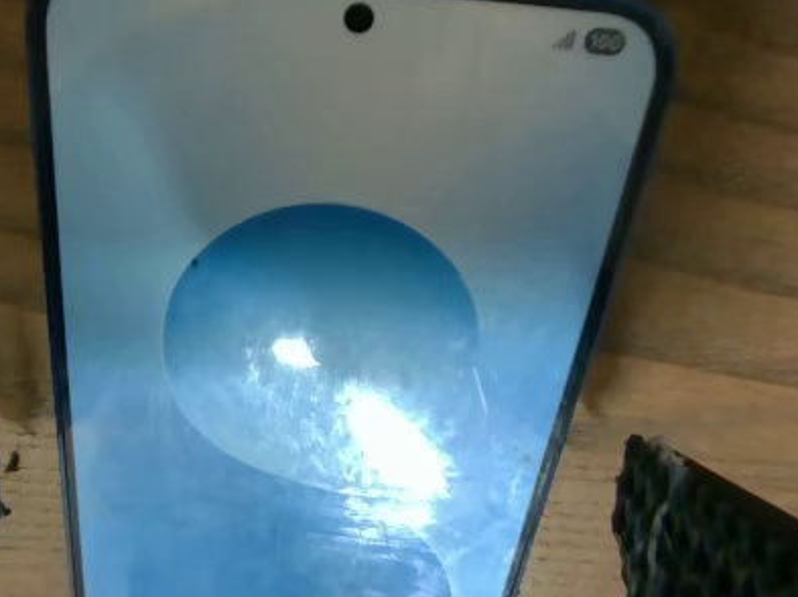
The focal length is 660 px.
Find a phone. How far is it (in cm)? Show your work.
Location: (344, 143)
Edges: (47, 280), (612, 280)
Size in pixels = 612 − 47 = 565 px
Actual size ≈ 7.7 cm
Depth = focal length × actual size / size in pixels = 660 × 7.7 / 565 = 9.0 cm
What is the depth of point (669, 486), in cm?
8.7
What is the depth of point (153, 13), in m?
0.075
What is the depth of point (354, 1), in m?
0.076
